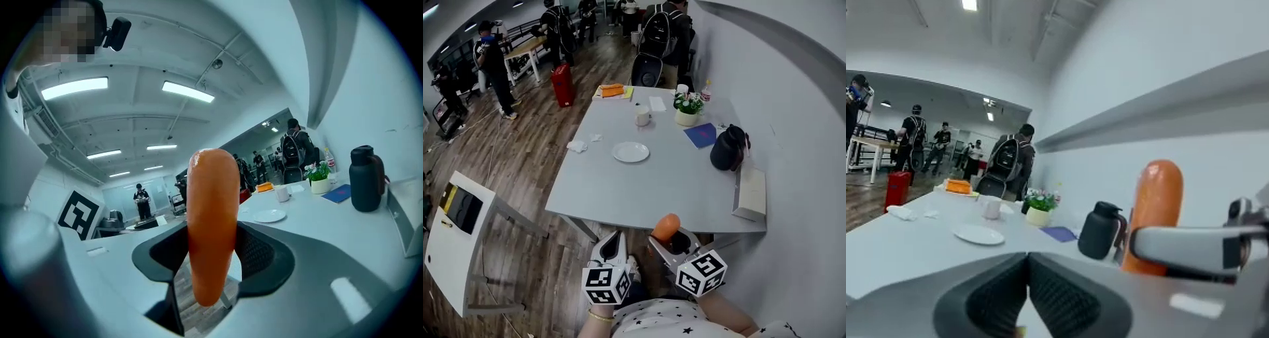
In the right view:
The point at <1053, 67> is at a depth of 2966 mm.
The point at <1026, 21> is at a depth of 2021 mm.
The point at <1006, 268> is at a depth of 80 mm.
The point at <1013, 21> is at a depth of 2019 mm.
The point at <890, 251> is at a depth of 218 mm.
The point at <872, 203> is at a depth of 1233 mm.
